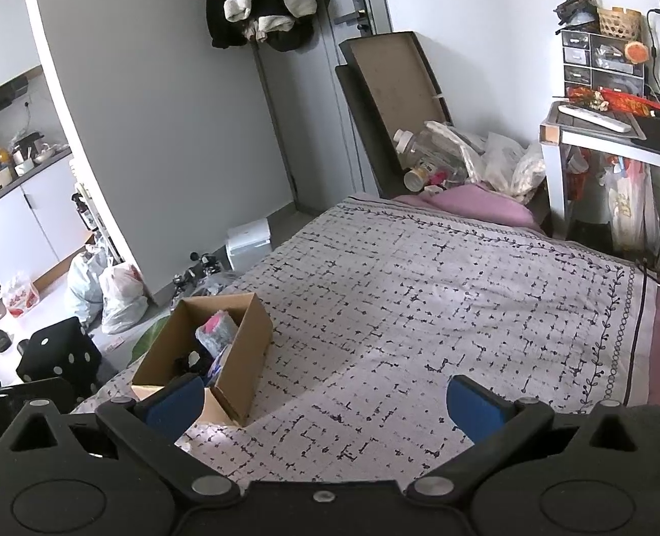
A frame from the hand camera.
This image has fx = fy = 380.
Measure how much further back point column 132, row 243 is relative to point column 142, row 383. Reply in plain English.
Answer:
Measured from the camera, point column 132, row 243 sits behind point column 142, row 383 by 3 ft.
is point column 198, row 167 nearer to camera compared to point column 110, row 369
(Y/N)
Answer:
N
Camera distance of point column 297, row 98? Reply in plain English.
Answer:
The z-distance from the camera to point column 297, row 98 is 5 ft.
Would you say point column 304, row 370 lies more than 0.7 ft from where the camera is? (Y/N)
Answer:
Y
Point column 598, row 357 is less than 3 ft from camera, true? (Y/N)
Answer:
Y
how far away is point column 598, row 357 from point column 132, row 243
Reply in plain English.
Answer:
Between point column 132, row 243 and point column 598, row 357, the distance is 5 ft.
